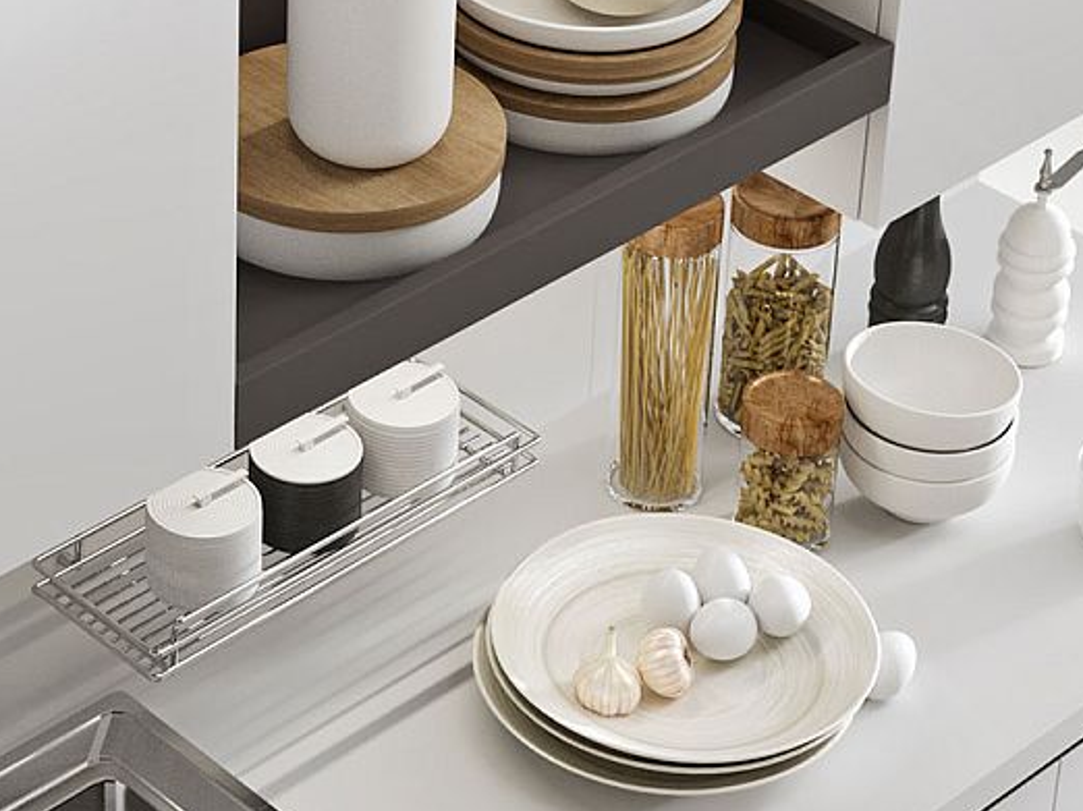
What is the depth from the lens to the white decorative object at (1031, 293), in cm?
284.2
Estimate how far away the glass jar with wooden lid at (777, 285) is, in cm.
269.9
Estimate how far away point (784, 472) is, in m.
2.598
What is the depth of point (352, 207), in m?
2.162
